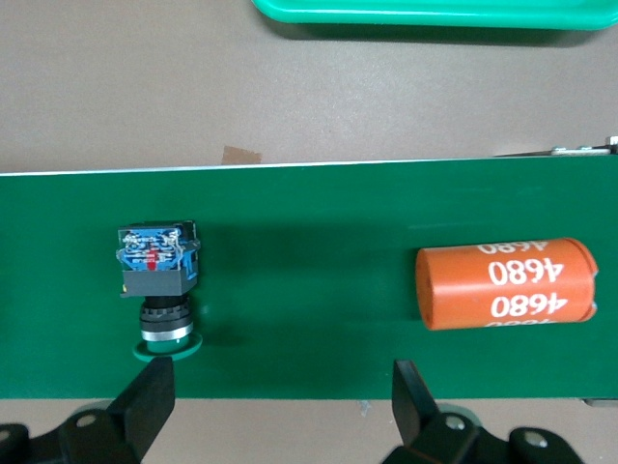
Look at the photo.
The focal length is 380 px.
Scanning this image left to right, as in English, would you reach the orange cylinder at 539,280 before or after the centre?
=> after
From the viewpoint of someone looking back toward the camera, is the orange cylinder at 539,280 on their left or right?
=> left
